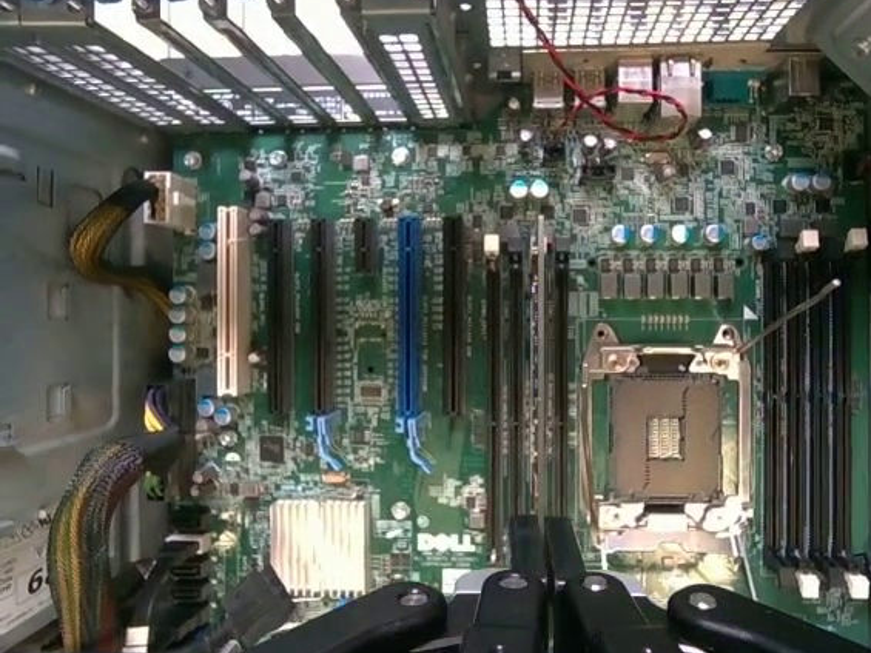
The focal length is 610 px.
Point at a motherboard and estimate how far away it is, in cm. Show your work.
Location: (443, 333)
Opposite edges: (174, 364), (867, 364)
Size in the image = 867 − 174 = 693 px
Actual size ≈ 32.1 cm
Depth = focal length × actual size / size in the image = 610 × 32.1 / 693 = 28.3 cm
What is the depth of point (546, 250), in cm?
27.6
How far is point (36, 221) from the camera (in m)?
0.219
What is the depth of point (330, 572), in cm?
27.6
